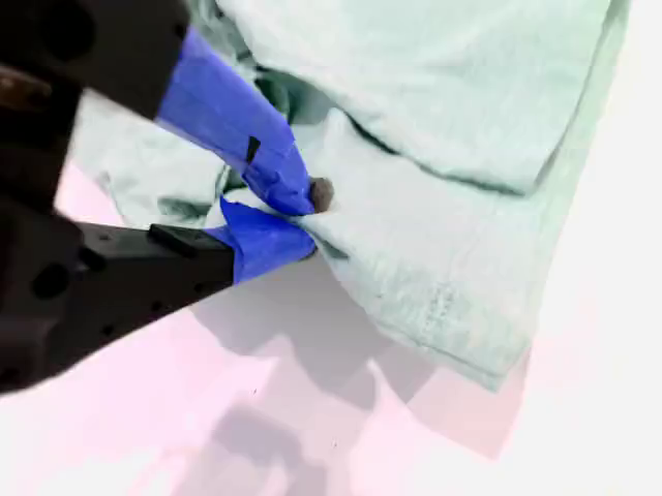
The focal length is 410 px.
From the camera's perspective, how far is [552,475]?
15.2 cm

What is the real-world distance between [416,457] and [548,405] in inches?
2.23

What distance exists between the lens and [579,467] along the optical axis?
0.490 ft

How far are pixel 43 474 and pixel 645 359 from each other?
31.9 cm

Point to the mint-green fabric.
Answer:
[455, 156]

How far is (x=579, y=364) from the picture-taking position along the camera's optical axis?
0.156 meters

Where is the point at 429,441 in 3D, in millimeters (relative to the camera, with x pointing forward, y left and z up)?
(168, -40, -78)

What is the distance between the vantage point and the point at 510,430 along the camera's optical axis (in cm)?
16.0

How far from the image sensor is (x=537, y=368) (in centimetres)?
16.1

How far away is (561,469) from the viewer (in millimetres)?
151

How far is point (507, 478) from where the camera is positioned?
157 mm

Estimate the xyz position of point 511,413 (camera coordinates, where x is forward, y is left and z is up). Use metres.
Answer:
(0.161, -0.071, -0.064)

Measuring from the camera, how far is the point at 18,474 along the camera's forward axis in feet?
0.819

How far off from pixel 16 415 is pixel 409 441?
256mm
